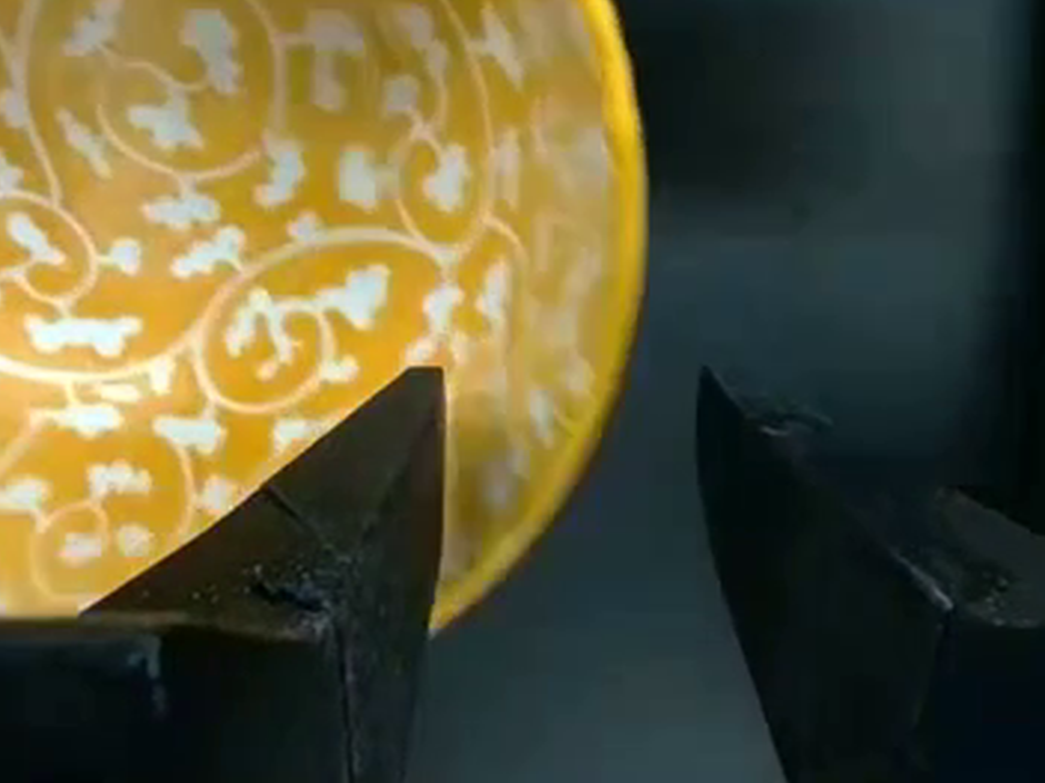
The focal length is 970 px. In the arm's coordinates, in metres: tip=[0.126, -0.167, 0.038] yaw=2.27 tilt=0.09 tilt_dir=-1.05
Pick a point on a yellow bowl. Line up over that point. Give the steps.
Yellow bowl: pixel (99, 123)
Where the gripper would land: (591, 426)
Error right in the image: about -0.070 m
Error up in the image: about 0.027 m
Image right, in the arm's axes = (cos(yaw), sin(yaw)) = (cos(2.27), sin(2.27)) = (-0.644, 0.765)
Image up, in the arm's axes = (-sin(yaw), cos(yaw)) = (-0.765, -0.644)
Move = error right * image right + error up * image up = -0.070 * (-0.644, 0.765) + 0.027 * (-0.765, -0.644) = (0.024, -0.071) m
New position = tip + move = (0.126, -0.167) + (0.024, -0.071) = (0.150, -0.238) m
Distance to move = sqrt(0.024^2 + (-0.071)^2) = 0.075 m
Already lined up (within 0.02 m)? 0.075 >= 0.02, so no
